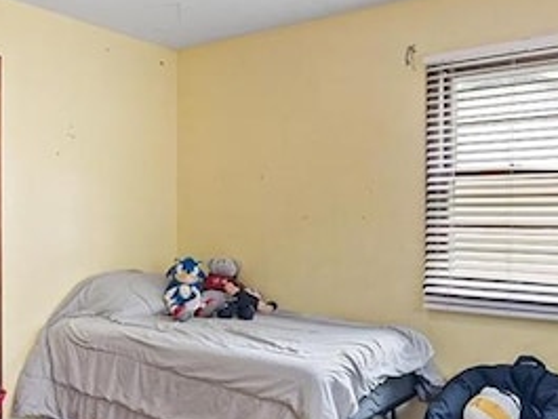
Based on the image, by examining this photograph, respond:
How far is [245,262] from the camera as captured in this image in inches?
157

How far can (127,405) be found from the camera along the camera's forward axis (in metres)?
3.05

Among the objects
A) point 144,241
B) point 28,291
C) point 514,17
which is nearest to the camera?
point 514,17

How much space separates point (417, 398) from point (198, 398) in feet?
3.82

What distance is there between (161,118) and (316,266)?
154 cm

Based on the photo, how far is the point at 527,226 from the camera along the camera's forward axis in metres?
2.92

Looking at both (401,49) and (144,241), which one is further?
(144,241)

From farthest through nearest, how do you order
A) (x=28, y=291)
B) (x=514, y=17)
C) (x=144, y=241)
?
(x=144, y=241) > (x=28, y=291) > (x=514, y=17)

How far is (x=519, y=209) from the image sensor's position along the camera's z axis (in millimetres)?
2950

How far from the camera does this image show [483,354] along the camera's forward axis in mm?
3007

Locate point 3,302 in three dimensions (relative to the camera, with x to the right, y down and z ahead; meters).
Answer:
(-1.48, 0.51, 3.43)

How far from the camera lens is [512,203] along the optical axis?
2.97 m

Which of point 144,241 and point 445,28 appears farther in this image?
point 144,241

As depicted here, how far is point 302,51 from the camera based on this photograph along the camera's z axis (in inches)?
149

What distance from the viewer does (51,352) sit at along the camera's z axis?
3488mm

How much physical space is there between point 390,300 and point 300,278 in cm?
61

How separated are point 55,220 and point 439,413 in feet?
7.84

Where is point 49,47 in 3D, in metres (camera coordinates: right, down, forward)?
(-1.28, -0.89, 3.70)

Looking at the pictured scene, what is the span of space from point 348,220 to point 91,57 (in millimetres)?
1824

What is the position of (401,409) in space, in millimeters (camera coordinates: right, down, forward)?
(662, 1084, 3264)

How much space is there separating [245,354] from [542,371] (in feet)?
4.40

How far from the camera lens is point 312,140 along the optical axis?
3709 millimetres

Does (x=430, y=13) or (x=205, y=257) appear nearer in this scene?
(x=430, y=13)
